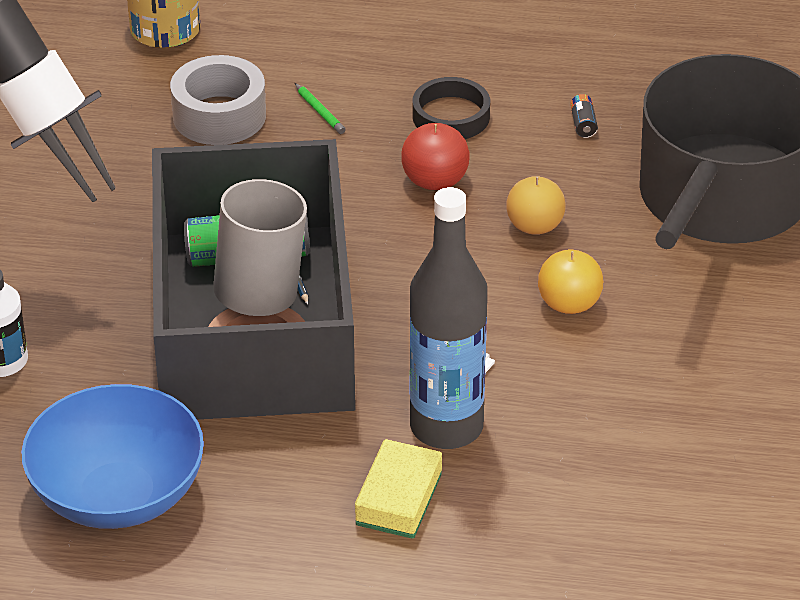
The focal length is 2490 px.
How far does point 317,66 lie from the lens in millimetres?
3009

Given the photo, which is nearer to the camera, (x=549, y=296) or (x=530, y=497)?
(x=530, y=497)

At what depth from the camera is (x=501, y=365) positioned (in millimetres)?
2621

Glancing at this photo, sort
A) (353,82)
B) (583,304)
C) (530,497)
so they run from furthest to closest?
(353,82)
(583,304)
(530,497)

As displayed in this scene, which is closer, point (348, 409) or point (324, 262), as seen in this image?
point (348, 409)

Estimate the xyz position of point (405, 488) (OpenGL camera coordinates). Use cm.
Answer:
(0.5, -18.5, -244.5)

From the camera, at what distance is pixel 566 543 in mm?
2435

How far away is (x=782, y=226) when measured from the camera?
2.773 meters

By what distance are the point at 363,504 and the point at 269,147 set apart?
46.8 cm

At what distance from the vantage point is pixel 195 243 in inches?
106.01

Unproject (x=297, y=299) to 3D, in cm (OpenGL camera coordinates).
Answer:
(-11.1, 0.1, -269.4)

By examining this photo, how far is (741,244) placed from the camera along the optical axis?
9.071 ft

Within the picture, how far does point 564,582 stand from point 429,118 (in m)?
0.705

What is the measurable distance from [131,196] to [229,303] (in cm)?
27.9

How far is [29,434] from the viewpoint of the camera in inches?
96.85

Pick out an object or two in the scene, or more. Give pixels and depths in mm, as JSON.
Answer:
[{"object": "pen", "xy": [320, 109], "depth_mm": 2932}, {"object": "bottle", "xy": [448, 334], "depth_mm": 2423}]

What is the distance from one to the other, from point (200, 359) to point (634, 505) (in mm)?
458

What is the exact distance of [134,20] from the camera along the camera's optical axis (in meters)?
3.021
